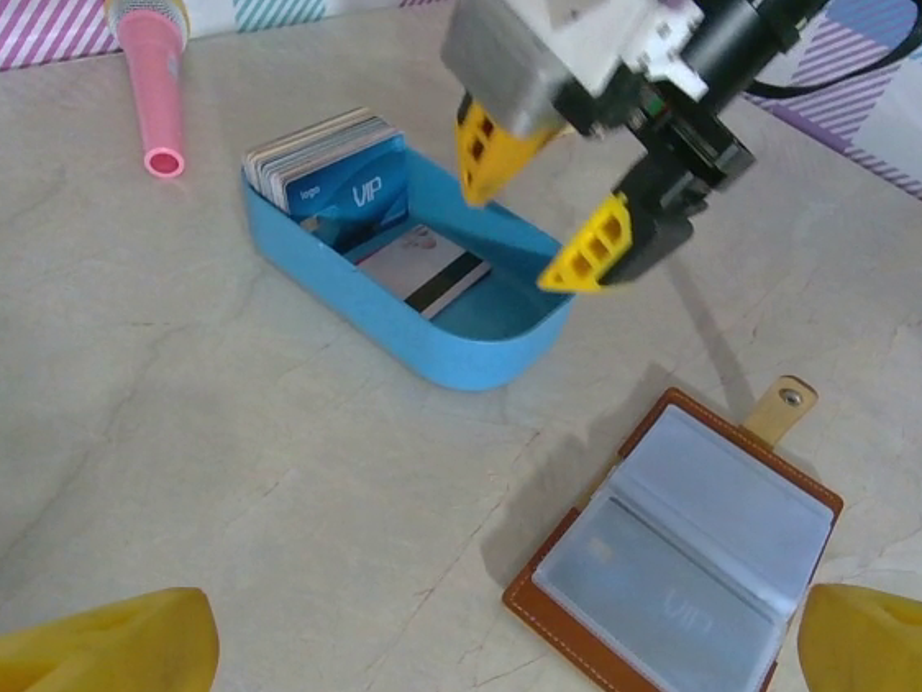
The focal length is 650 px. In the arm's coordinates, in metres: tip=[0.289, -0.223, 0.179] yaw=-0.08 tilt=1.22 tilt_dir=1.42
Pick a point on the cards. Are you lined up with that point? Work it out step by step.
Cards: pixel (348, 168)
Spot straight below the gripper: below the image
Offset right in the image ≈ -0.064 m
Offset up in the image ≈ 0.283 m
Image right, in the arm's axes = (cos(yaw), sin(yaw)) = (cos(-0.08), sin(-0.08)) = (0.997, -0.080)
Image up, in the arm's axes = (-sin(yaw), cos(yaw)) = (0.080, 0.997)
Move = offset right × image right + offset up × image up = -0.064 × (0.997, -0.080) + 0.283 × (0.080, 0.997) = (-0.041, 0.287) m
New position = tip + move = (0.289, -0.223) + (-0.041, 0.287) = (0.248, 0.064) m
Distance to move = √((-0.041)² + 0.287²) = 0.290 m
Lined up (within 0.02 m)? 0.290 ≥ 0.02, so no
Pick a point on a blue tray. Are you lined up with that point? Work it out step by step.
Blue tray: pixel (478, 359)
Spot straight below the gripper: below the image
Offset right in the image ≈ 0.013 m
Offset up in the image ≈ 0.174 m
Image right, in the arm's axes = (cos(yaw), sin(yaw)) = (cos(-0.08), sin(-0.08)) = (0.997, -0.080)
Image up, in the arm's axes = (-sin(yaw), cos(yaw)) = (0.080, 0.997)
Move = offset right × image right + offset up × image up = 0.013 × (0.997, -0.080) + 0.174 × (0.080, 0.997) = (0.027, 0.172) m
New position = tip + move = (0.289, -0.223) + (0.027, 0.172) = (0.316, -0.051) m
Distance to move = √(0.027² + 0.172²) = 0.174 m
Lined up (within 0.02 m)? 0.174 ≥ 0.02, so no
